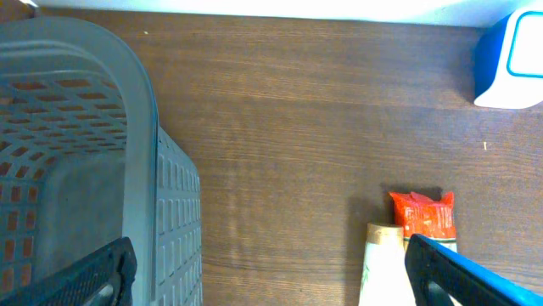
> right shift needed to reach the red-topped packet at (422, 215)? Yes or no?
yes
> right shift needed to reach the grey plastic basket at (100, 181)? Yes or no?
no
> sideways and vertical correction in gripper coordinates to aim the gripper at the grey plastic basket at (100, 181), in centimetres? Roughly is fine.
27 centimetres to the left / 16 centimetres down
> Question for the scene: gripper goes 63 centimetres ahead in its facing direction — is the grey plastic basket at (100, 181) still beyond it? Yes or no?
no
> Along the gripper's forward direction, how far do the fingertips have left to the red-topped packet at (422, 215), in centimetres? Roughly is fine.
23 centimetres
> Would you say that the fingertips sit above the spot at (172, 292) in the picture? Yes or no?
yes
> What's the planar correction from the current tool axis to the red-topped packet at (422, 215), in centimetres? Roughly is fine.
21 centimetres to the right / 17 centimetres down
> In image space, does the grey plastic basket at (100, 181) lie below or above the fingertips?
above
